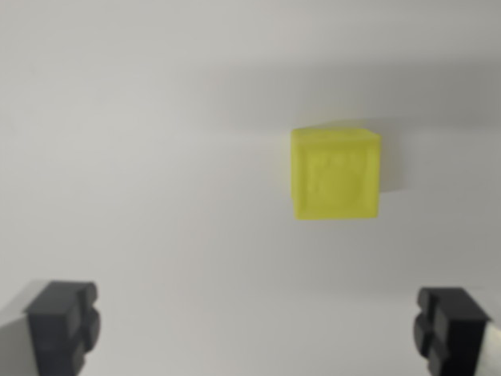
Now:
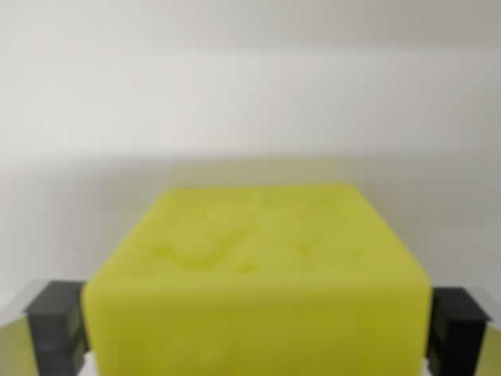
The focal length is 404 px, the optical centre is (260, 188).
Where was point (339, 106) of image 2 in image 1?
[354, 95]
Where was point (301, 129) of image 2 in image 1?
[340, 103]
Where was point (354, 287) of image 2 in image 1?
[360, 139]
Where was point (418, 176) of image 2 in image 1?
[384, 121]
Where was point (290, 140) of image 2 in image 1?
[336, 107]
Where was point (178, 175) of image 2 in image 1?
[294, 121]
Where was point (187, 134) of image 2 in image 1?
[299, 106]
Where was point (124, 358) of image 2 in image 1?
[298, 158]
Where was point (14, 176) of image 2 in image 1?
[234, 122]
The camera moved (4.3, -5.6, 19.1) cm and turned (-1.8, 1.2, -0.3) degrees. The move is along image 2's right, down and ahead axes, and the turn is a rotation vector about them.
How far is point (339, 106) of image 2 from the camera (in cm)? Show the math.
Match in image 1: (354, 95)
Lens distortion: small
Without the rotation = (354, 95) rotated by (1.8, -1.2, 0.3) degrees = (346, 82)
Shift in y = 82 − 106 = -24 px
Pixels from centre = 82 − 188 = -106 px
Depth = (focal length × move down − pixels from centre × move ahead) / shift = (404 × (-5.6) − (-106) × 19.1) / (-24) = (-2262.4 − (-2024.6)) / (-24) = -237.8 / (-24) = 9.9 cm
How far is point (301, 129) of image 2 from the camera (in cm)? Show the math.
Match in image 1: (340, 103)
Lens distortion: small
Without the rotation = (340, 103) rotated by (1.8, -1.2, 0.3) degrees = (332, 90)
Shift in y = 90 − 129 = -39 px
Pixels from centre = 90 − 188 = -98 px
Depth = (focal length × move down − pixels from centre × move ahead) / shift = (404 × (-5.6) − (-98) × 19.1) / (-39) = (-2262.4 − (-1871.8)) / (-39) = -390.6 / (-39) = 10.0 cm
